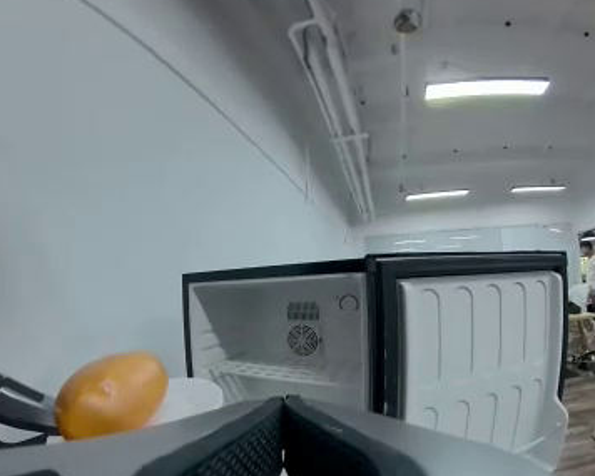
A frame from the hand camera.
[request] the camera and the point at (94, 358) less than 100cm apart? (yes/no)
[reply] yes
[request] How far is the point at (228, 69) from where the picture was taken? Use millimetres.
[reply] 1303mm
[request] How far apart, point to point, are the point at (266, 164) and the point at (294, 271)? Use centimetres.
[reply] 141.6cm
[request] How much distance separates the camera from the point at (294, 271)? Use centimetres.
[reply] 42.0cm
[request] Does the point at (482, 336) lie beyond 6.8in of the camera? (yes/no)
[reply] yes
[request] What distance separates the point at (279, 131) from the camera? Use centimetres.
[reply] 199.5cm
